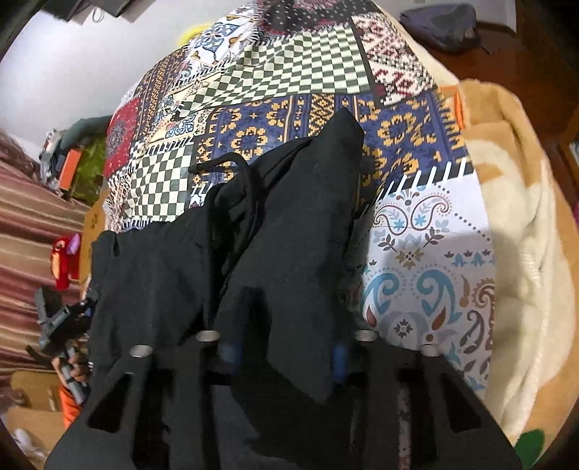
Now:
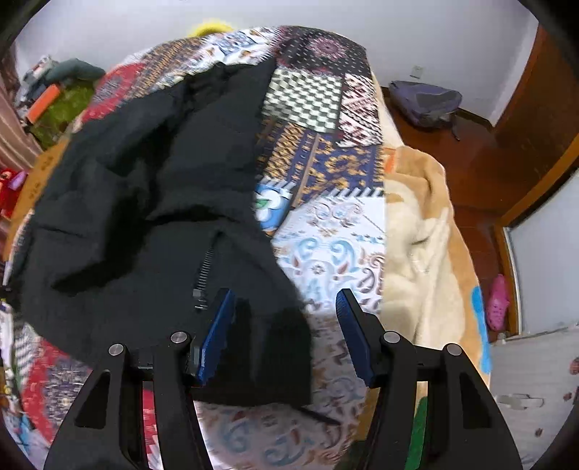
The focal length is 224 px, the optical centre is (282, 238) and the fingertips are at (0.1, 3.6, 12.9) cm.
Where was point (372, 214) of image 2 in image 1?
[466, 210]
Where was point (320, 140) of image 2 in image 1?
[359, 103]
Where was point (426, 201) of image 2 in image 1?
[521, 160]
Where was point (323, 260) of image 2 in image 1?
[410, 311]
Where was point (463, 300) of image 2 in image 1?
[574, 297]
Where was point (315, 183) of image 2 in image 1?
[375, 167]
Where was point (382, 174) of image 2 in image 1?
[458, 132]
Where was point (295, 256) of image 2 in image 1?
[370, 309]
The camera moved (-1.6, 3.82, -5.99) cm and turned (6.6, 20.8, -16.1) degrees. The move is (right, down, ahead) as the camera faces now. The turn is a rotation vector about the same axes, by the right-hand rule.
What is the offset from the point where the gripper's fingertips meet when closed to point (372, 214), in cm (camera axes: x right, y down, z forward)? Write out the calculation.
In image 1: (466, 210)
Lens distortion: too large to triangulate
Depth ≈ 16.9 cm
Right of the camera ≈ 7.2 cm
Down from the camera ≈ -2.0 cm
From the fingertips = (right, down, depth) - fingertips = (7.2, -2.0, 16.9) - (0.1, 3.6, 12.9) = (7.1, -5.6, 4.0) cm
Between the fingers? no
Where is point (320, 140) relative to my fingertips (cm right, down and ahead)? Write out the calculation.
In image 1: (359, 103)
Lens distortion: too large to triangulate
Depth ≈ 28.9 cm
Right of the camera ≈ 5.2 cm
Down from the camera ≈ -13.9 cm
From the fingertips = (right, down, depth) - fingertips = (5.2, -13.9, 28.9) - (0.1, 3.6, 12.9) = (5.1, -17.5, 16.0) cm
Between the fingers? no
